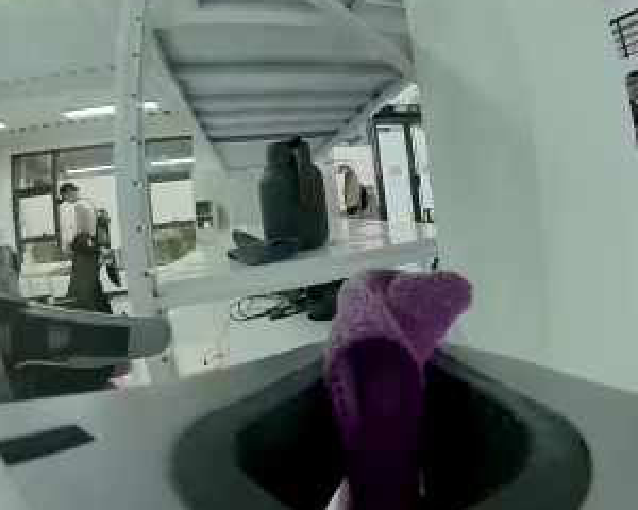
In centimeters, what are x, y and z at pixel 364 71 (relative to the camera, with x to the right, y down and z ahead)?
(9.8, -44.8, 69.8)

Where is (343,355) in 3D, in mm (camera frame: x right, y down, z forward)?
(6, 26, 85)

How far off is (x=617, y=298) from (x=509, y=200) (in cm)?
21.1

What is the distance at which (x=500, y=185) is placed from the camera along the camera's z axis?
12.65 inches

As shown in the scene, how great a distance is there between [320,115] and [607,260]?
103.3cm

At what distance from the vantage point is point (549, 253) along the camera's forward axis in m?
0.280

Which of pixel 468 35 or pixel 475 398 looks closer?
pixel 475 398

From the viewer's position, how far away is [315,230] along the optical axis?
620 millimetres

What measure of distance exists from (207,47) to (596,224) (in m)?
0.696

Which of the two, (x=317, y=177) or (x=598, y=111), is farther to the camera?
(x=317, y=177)

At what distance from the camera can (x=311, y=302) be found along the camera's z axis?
4.645ft

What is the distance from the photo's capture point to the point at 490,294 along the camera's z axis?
38.1cm

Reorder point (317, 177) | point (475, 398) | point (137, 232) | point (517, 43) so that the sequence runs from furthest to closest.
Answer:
1. point (317, 177)
2. point (137, 232)
3. point (517, 43)
4. point (475, 398)

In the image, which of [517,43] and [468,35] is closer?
[517,43]

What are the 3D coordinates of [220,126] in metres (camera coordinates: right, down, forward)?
(-0.379, -0.454, 1.130)

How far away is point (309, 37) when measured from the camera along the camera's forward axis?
514 millimetres

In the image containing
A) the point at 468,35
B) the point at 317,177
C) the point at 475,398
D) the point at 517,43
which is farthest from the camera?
the point at 317,177

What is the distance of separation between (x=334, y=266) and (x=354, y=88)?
1.919ft

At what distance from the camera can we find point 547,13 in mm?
238

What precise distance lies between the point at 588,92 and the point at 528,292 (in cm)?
25.6

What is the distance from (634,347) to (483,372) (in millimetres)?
490

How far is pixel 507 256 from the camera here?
33.8 cm

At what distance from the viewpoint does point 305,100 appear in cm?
91.9
